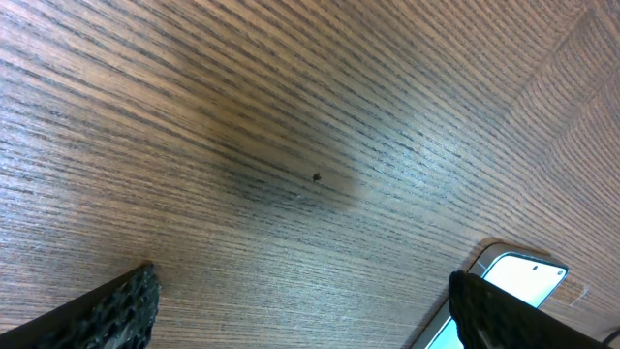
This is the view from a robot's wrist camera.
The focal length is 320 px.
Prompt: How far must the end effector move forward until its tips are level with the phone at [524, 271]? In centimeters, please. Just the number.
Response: 5.3

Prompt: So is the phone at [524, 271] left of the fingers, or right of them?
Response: right

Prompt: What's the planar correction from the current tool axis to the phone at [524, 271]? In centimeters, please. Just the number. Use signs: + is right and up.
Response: [11.2, -4.4]

